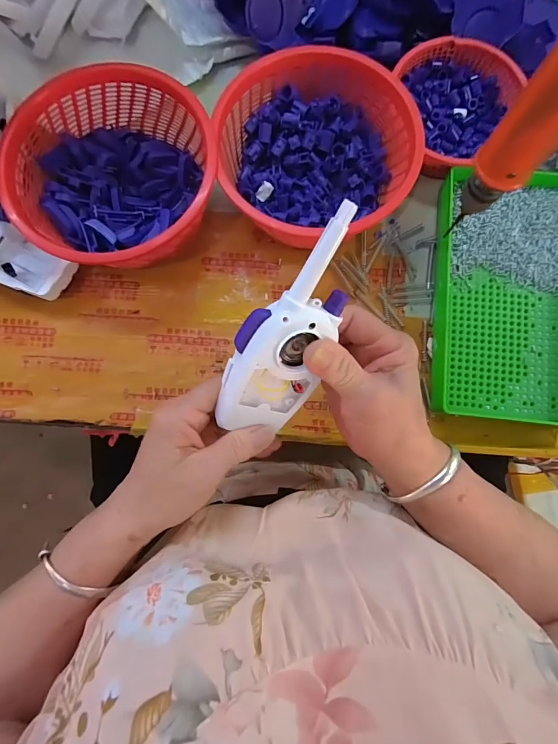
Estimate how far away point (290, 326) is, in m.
0.22
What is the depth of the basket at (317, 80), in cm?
34.4
